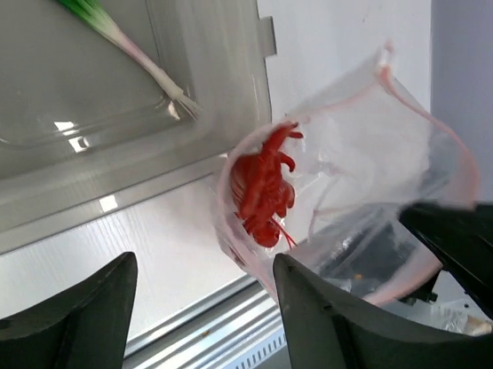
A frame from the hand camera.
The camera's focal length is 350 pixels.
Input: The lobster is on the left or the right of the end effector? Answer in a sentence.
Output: With respect to the fingers, the lobster is located on the right.
